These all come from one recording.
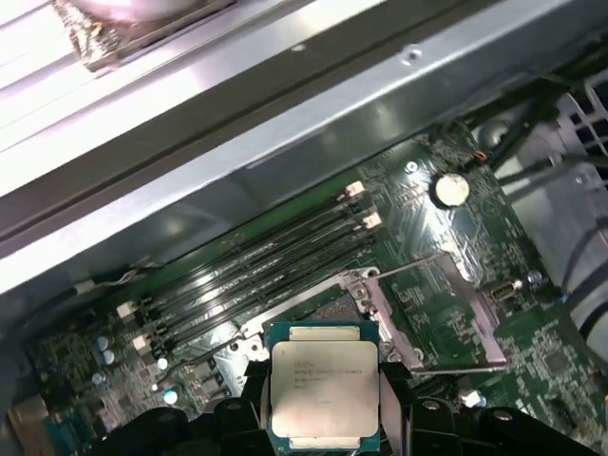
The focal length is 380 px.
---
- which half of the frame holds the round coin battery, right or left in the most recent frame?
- right
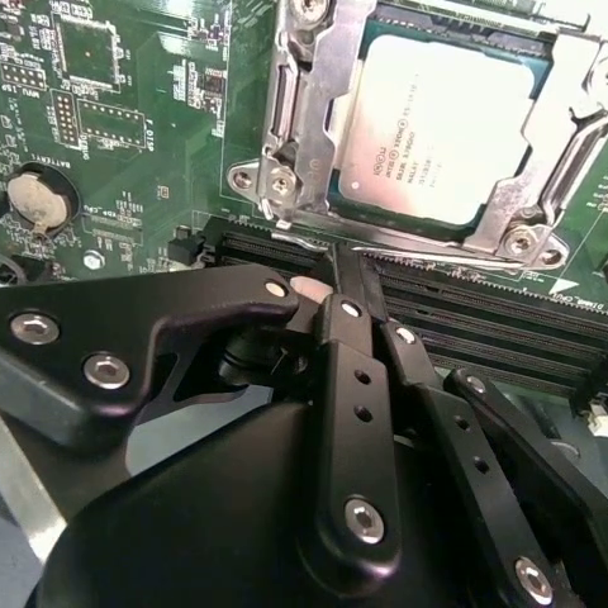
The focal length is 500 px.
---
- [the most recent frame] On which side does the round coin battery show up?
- left
